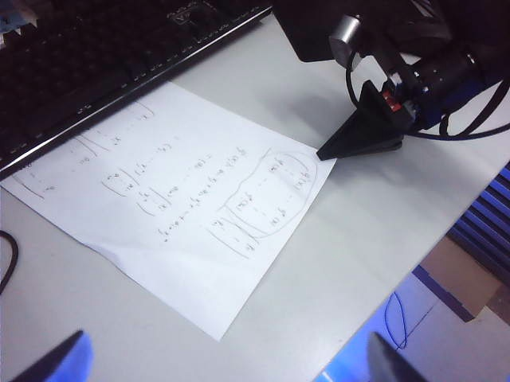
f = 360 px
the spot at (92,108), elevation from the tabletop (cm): 2
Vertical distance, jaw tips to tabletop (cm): 20
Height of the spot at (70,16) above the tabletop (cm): 5
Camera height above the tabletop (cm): 30
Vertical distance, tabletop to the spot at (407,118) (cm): 9
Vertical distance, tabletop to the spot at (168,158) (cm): 0
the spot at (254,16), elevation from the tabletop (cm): 3
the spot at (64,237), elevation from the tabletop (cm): 0
